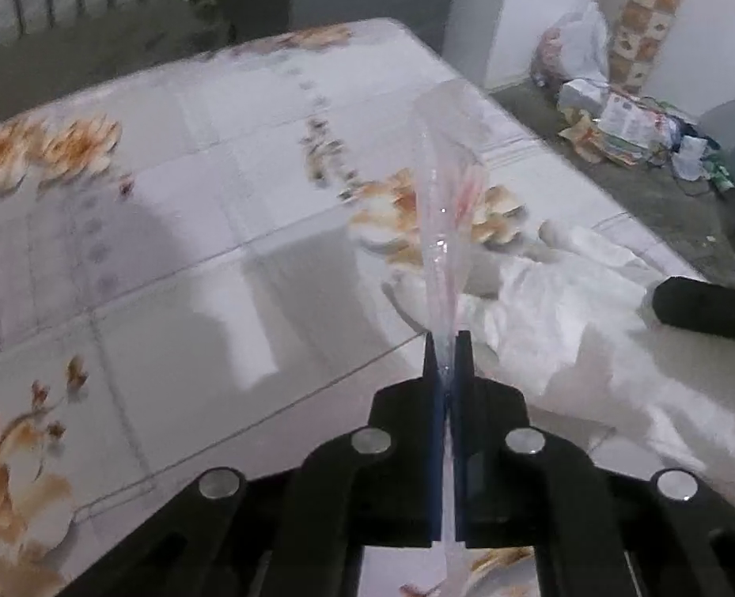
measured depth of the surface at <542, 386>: 167 mm
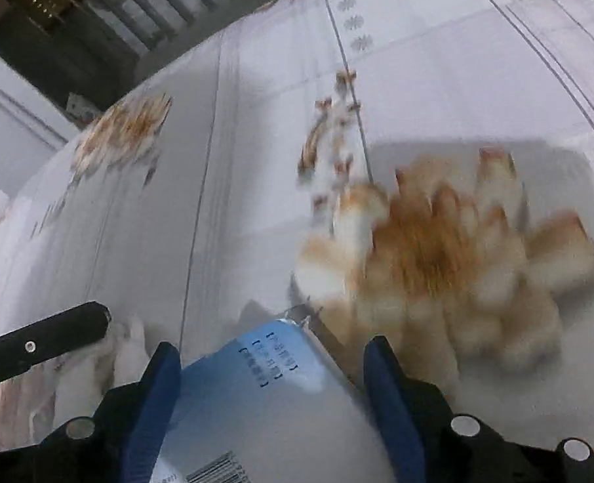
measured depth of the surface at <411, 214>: 157 mm
